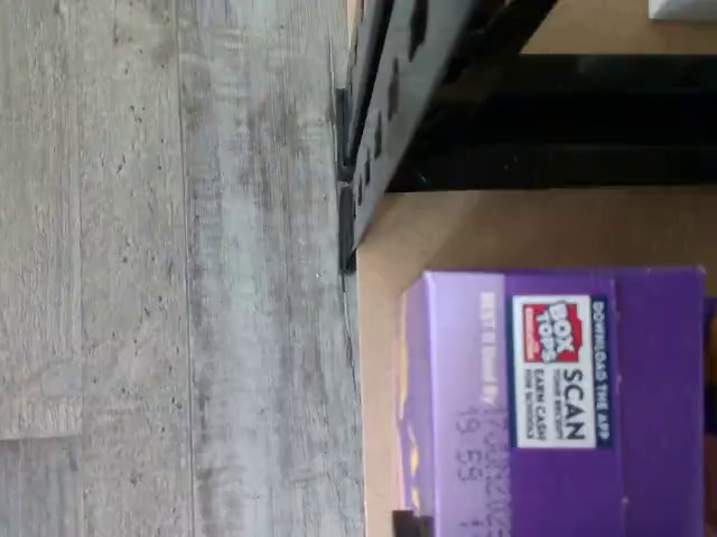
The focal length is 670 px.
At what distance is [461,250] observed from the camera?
0.32 meters

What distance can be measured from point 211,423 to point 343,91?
0.20 metres

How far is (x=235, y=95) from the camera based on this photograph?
0.39m

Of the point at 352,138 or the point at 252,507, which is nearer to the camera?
the point at 352,138

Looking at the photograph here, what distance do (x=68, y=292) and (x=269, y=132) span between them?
0.463ft

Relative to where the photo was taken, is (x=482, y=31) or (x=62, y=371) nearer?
(x=482, y=31)

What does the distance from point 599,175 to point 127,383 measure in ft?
0.87

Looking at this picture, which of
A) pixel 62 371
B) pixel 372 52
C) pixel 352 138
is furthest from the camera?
pixel 62 371

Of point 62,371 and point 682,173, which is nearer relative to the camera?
point 682,173

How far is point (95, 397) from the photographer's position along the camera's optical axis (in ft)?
1.20

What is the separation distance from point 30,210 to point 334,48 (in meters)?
0.19

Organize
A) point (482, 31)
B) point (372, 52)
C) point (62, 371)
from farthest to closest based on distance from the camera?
point (62, 371)
point (372, 52)
point (482, 31)

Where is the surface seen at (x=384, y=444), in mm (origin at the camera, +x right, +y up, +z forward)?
(8, -75, 308)

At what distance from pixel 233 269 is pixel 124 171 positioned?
8.1 centimetres

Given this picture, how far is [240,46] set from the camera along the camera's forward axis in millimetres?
390

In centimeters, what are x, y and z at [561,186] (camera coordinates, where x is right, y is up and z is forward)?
(9.0, 4.4, 31.5)

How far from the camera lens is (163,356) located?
1.220 ft

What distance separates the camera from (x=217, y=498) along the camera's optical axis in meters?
0.37

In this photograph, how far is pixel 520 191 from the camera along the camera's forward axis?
321 millimetres

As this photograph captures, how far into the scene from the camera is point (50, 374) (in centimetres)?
36.5

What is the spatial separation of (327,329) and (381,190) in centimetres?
20.5

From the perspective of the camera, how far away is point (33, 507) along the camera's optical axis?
1.176 ft

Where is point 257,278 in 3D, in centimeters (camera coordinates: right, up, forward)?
(-6.3, 0.2, 38.1)
